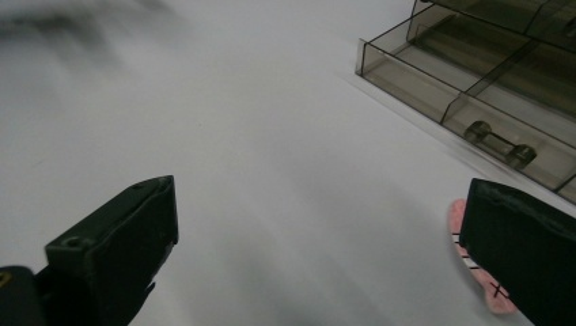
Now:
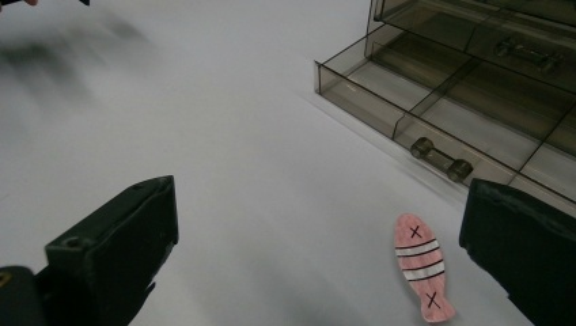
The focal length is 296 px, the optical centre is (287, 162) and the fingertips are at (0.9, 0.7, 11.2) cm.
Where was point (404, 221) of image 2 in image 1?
[459, 207]
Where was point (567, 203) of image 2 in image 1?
out of view
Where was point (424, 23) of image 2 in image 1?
[478, 4]
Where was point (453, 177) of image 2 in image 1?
[513, 163]
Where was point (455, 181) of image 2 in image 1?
[515, 168]
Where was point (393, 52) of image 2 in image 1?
[439, 35]
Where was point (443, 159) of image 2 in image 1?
[502, 144]
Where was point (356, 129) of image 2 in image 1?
[401, 113]
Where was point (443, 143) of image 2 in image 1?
[503, 126]
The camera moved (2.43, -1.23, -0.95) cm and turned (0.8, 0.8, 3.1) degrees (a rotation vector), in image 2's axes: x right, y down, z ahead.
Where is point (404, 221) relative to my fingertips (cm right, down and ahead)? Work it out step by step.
Match in image 1: (459, 207)
Lens distortion: small
Corrected for the turn = (459, 207) rotated by (-0.8, -0.8, -3.1) degrees = (456, 202)
Shift in x = 456 − 404 = 52 px
Pixels from centre = 456 − 287 = 169 px
Depth = (focal length × move right − pixels from centre × move ahead) ÷ shift = (296 × 2.43 − 169 × (-0.95)) ÷ 52 = (719.28 − (-160.55)) ÷ 52 = 879.83 ÷ 52 = 16.9 cm
Right of the camera = (x − centre x) × depth ÷ focal length = (404 − 287) × 16.9 ÷ 296 = 6.7 cm
Down from the camera = (y − centre y) × depth ÷ focal length = (221 − 162) × 16.9 ÷ 296 = 3.4 cm
From the fingertips = (right, down, depth) − fingertips = (6.7, 3.4, 16.9) − (0.9, 0.7, 11.2) = (5.8, 2.7, 5.7) cm
Between the fingers? no
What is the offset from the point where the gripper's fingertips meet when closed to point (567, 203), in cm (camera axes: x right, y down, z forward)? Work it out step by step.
Match in image 1: out of view, so can't triangulate
Depth by eye ≈ 13.8 cm
Right of the camera = (x − centre x) × depth ÷ focal length = (567 − 287) × 13.8 ÷ 296 = 13.1 cm
Down from the camera = (y − centre y) × depth ÷ focal length = (203 − 162) × 13.8 ÷ 296 = 1.9 cm
From the fingertips = (right, down, depth) − fingertips = (13.1, 1.9, 13.8) − (0.9, 0.7, 11.2) = (12.2, 1.2, 2.6) cm
Between the fingers? no
